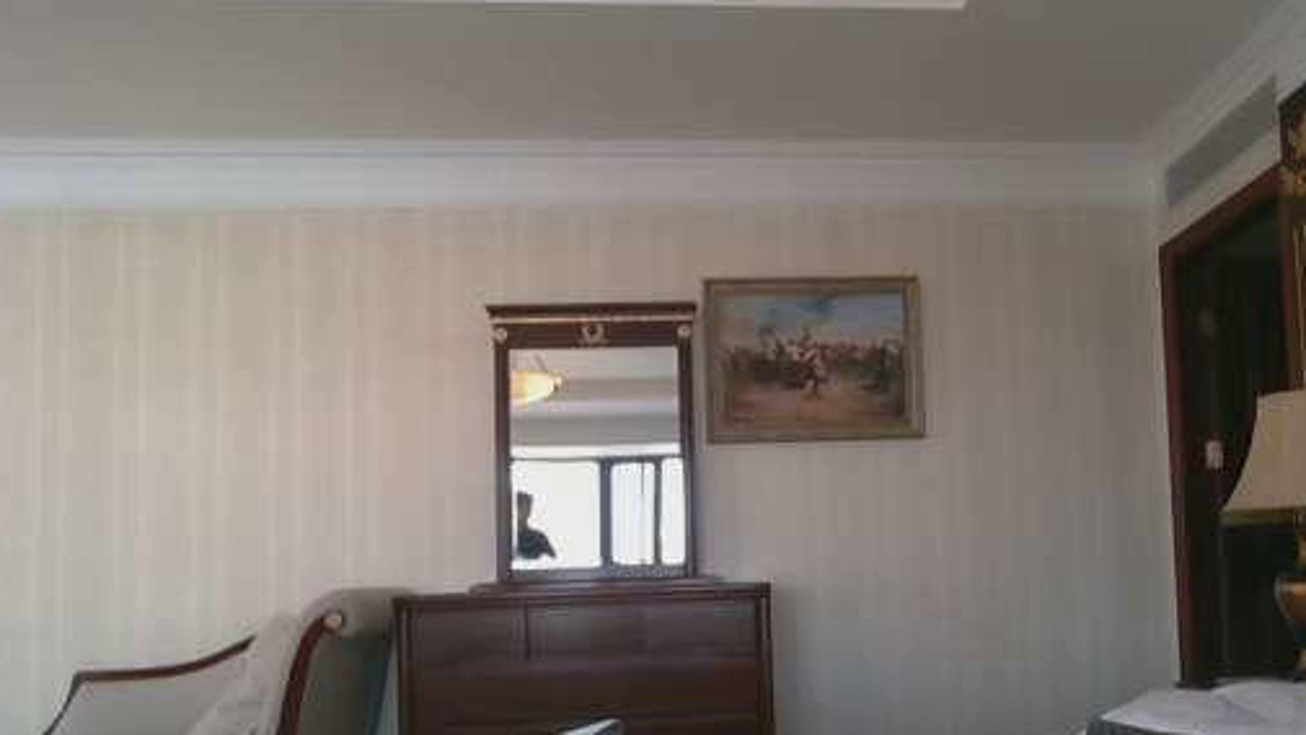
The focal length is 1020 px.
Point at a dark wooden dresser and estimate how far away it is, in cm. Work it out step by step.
Pixel: (513, 663)
Edge pixels: (398, 688), (769, 653)
Size in pixels = √((769 - 398)² + (688 - 653)²) = 373 px
Actual size ≈ 112.7 cm
Distance from the camera = focal length × actual size / size in pixels = 1020 × 112.7 / 373 = 308.2 cm
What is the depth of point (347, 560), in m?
3.525
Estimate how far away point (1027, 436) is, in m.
3.801
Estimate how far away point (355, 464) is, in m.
3.547
